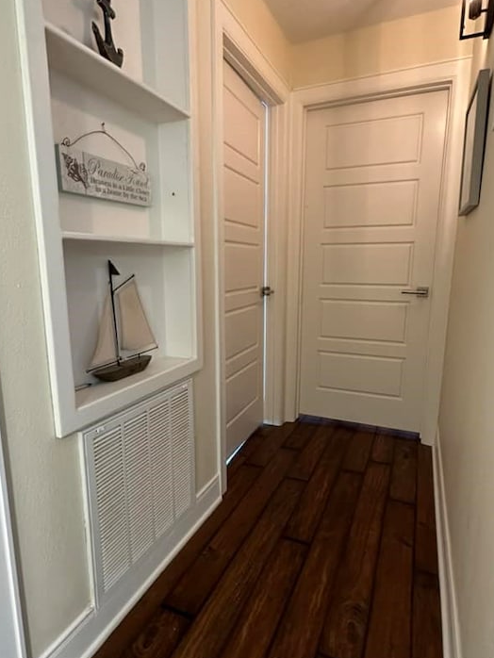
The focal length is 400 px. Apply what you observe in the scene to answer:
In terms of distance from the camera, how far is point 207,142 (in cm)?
174

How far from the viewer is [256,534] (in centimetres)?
177

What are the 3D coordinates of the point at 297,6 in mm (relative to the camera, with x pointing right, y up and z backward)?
(281, 1793, -2246)

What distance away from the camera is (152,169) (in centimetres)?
162

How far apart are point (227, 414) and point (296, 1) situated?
234 centimetres

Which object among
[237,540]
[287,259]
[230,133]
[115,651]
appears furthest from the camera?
[287,259]

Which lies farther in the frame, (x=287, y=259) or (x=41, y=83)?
(x=287, y=259)

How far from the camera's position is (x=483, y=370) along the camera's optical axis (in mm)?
1163

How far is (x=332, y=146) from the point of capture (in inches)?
106

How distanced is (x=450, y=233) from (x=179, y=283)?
5.61 ft

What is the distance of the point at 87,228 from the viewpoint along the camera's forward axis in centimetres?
133

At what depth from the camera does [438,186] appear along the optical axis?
2443 millimetres

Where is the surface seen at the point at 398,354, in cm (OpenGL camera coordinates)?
(103, -18, -270)

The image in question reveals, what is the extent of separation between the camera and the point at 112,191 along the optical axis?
139 cm

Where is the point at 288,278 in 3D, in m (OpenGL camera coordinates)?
(0.30, 0.35, -2.83)

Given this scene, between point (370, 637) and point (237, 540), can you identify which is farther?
point (237, 540)

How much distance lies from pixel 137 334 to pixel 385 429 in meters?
2.05

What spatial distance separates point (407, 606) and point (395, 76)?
2.70 metres

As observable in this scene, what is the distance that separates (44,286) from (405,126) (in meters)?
2.39

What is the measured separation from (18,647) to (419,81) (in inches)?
121

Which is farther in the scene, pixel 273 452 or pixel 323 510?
pixel 273 452

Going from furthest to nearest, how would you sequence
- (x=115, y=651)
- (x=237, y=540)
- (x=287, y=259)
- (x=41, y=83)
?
(x=287, y=259), (x=237, y=540), (x=115, y=651), (x=41, y=83)

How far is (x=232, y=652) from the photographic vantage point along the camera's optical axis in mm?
1229
